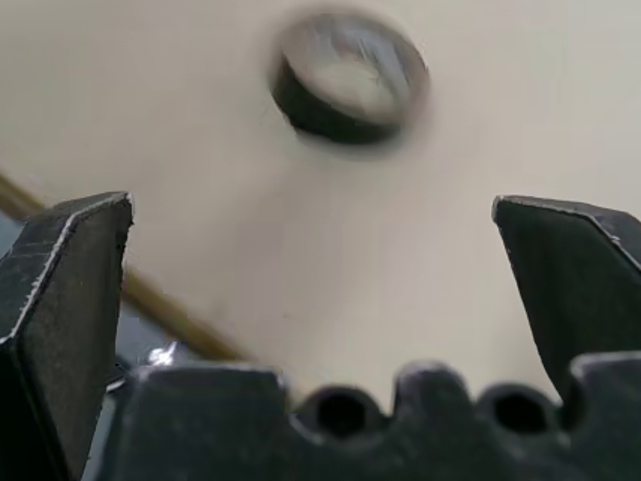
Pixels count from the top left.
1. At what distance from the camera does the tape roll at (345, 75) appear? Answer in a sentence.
That's 188 mm.
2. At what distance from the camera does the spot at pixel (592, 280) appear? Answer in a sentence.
That's 78 mm.
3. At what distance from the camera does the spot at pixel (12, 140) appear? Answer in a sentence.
That's 146 mm.
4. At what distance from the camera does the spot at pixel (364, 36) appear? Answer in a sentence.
That's 199 mm.
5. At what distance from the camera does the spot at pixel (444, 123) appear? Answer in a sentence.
That's 192 mm.
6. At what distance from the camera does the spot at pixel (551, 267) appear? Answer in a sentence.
That's 88 mm.
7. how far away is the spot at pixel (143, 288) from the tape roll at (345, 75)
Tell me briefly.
Roughly 96 mm in a straight line.
